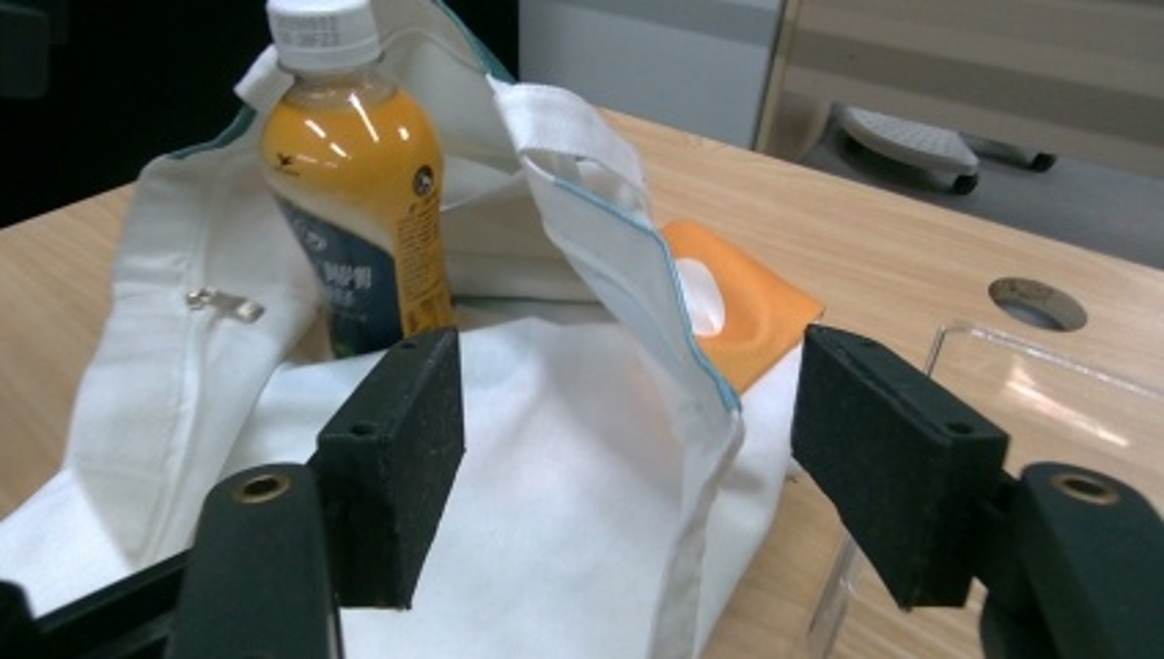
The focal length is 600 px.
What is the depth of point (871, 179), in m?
1.723
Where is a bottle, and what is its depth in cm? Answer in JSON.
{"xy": [352, 166], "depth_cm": 18.7}
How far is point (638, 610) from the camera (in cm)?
19.2
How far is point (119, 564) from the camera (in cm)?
15.5
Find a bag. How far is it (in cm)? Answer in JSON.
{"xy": [632, 328], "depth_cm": 20.8}
